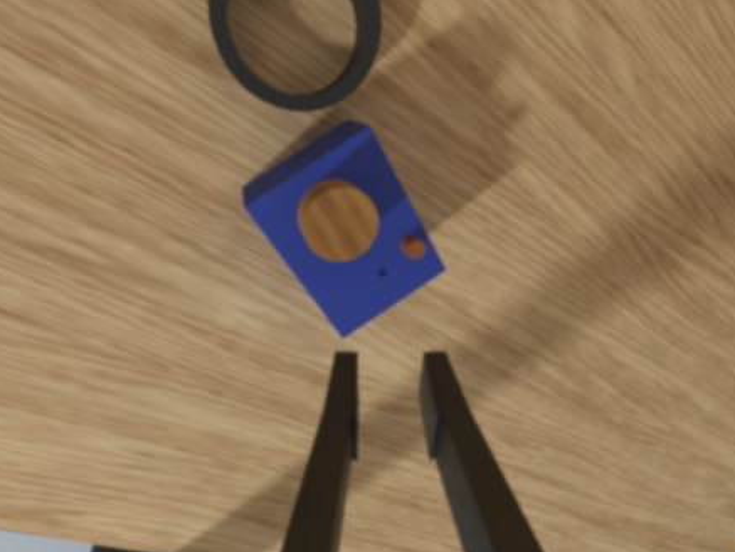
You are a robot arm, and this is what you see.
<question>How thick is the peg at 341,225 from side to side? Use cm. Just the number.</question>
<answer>4</answer>
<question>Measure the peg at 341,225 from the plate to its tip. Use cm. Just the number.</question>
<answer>2</answer>
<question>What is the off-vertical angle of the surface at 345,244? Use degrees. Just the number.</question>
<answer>90</answer>
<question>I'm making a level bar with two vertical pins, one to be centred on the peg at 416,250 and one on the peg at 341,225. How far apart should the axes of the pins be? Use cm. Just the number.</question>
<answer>5</answer>
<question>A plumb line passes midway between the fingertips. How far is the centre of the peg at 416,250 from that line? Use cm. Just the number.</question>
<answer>7</answer>
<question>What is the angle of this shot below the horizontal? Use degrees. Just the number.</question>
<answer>62</answer>
